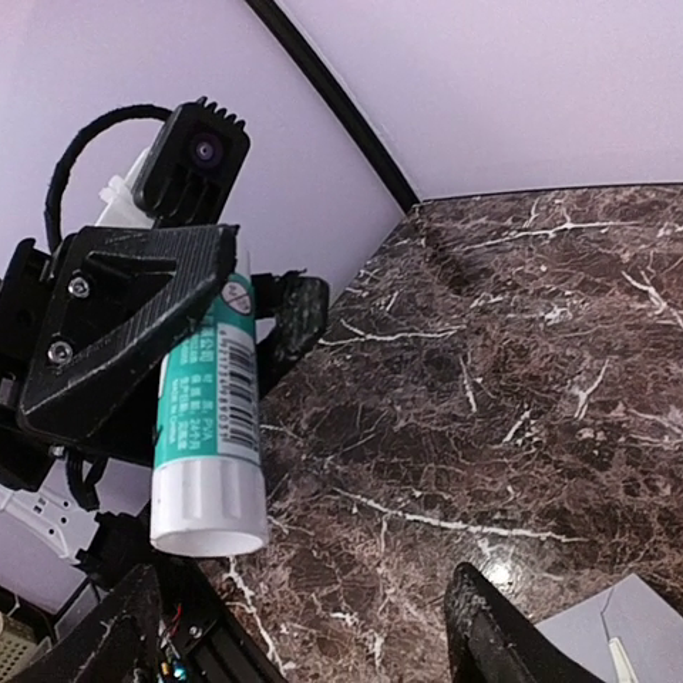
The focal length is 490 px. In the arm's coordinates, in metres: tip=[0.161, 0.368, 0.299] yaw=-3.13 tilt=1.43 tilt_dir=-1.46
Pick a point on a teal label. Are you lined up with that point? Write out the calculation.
Teal label: at (208, 383)
Where the gripper would land if lowered vertically: (303, 590)
Offset right in the picture ~ 0.002 m
Offset up in the picture ~ 0.030 m
Picture right, in the arm's axes = (cos(yaw), sin(yaw)) = (cos(-3.13), sin(-3.13)) = (-1.000, -0.012)
Picture up, in the arm's axes = (-sin(yaw), cos(yaw)) = (0.012, -1.000)
Move = offset right * picture right + offset up * picture up = 0.002 * (-1.000, -0.012) + 0.030 * (0.012, -1.000) = (-0.002, -0.030) m
Goal = tip + move = (0.161, 0.368) + (-0.002, -0.030) = (0.159, 0.338) m
Distance to move = sqrt((-0.002)**2 + (-0.030)**2) = 0.030 m
Lined up (within 0.02 m)? 0.030 >= 0.02, so no
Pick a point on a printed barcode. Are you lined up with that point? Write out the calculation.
Printed barcode: at (236, 362)
Where the gripper would land if lowered vertically: (303, 590)
Offset right in the picture ~ 0.006 m (measured parallel to the ground, though from here the point appears left of the landing spot)
Offset up in the picture ~ 0.037 m
Picture right, in the arm's axes = (cos(yaw), sin(yaw)) = (cos(-3.13), sin(-3.13)) = (-1.000, -0.012)
Picture up, in the arm's axes = (-sin(yaw), cos(yaw)) = (0.012, -1.000)
Move = offset right * picture right + offset up * picture up = 0.006 * (-1.000, -0.012) + 0.037 * (0.012, -1.000) = (-0.006, -0.037) m
Goal = tip + move = (0.161, 0.368) + (-0.006, -0.037) = (0.155, 0.331) m
Distance to move = sqrt((-0.006)**2 + (-0.037)**2) = 0.037 m
Lined up (within 0.02 m)? 0.037 >= 0.02, so no
